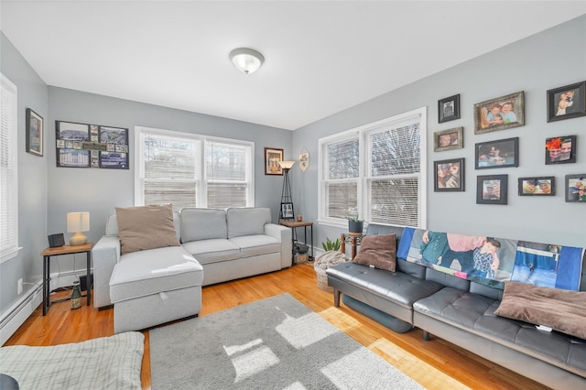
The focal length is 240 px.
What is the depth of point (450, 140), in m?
2.55
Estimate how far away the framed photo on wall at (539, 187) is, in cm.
197.7
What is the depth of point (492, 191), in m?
2.24
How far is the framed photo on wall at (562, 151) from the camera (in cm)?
186.6
